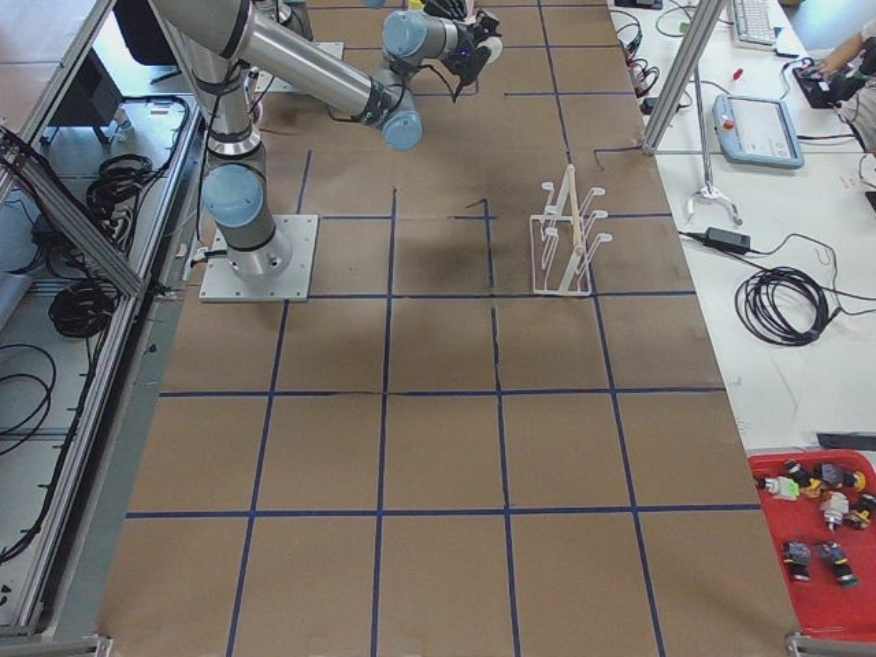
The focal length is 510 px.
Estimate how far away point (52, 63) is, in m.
1.574
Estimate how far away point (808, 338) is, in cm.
118.7
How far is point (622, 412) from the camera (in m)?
1.034
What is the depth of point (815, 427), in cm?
108.3
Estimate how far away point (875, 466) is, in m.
1.029
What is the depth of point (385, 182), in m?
1.358
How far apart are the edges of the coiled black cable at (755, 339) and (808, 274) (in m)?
0.235
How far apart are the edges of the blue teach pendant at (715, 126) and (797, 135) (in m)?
0.239
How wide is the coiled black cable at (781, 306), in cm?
20.4
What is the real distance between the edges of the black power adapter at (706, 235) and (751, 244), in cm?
11.0
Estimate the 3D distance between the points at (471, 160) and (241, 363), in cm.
80.6
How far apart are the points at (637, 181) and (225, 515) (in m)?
1.256
